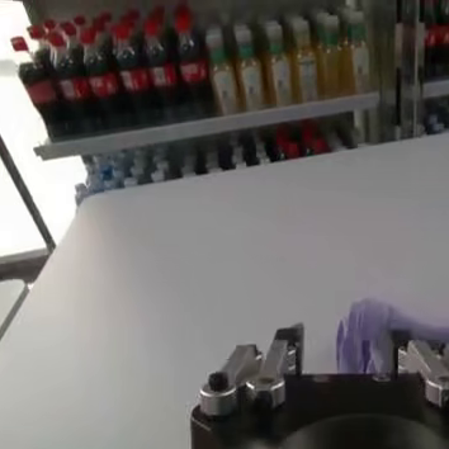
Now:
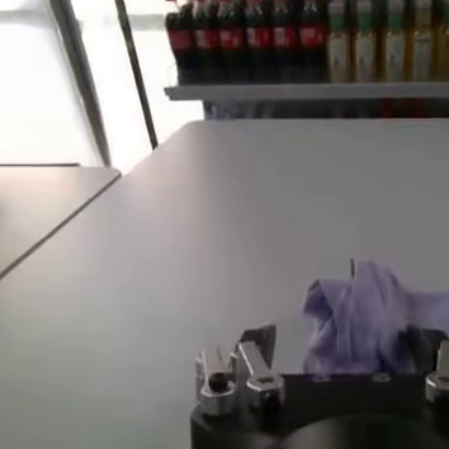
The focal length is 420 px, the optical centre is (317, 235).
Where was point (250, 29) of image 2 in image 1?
[124, 72]
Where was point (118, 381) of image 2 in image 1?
out of view
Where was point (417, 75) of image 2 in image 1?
[307, 96]
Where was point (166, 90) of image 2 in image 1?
[37, 150]
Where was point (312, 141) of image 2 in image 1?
[238, 198]
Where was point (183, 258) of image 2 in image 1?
[148, 383]
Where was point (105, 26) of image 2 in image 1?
out of view
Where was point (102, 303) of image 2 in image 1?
out of view
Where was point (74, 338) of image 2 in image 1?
out of view
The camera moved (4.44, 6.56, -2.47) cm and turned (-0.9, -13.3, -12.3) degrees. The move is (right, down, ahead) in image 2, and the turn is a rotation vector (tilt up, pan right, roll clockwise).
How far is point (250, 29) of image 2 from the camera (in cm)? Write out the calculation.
In image 1: (124, 72)
Lens distortion: small
With the camera's turn undone = (124, 72) rotated by (0.9, 13.3, 12.3) degrees = (267, 50)
Shift in y = 50 - 29 = 21 px
Pixels from centre = 50 - 235 = -185 px
Depth = (focal length · move down - pixels from centre · move ahead) / shift = (420 · 6.56 - (-185) · (-2.47)) / 21 = (2755.2 - 456.95) / 21 = 2298.25 / 21 = 109.4 cm
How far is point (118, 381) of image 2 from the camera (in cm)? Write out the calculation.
In image 1: out of view, so can't triangulate
Estimated depth ≈ 25.8 cm
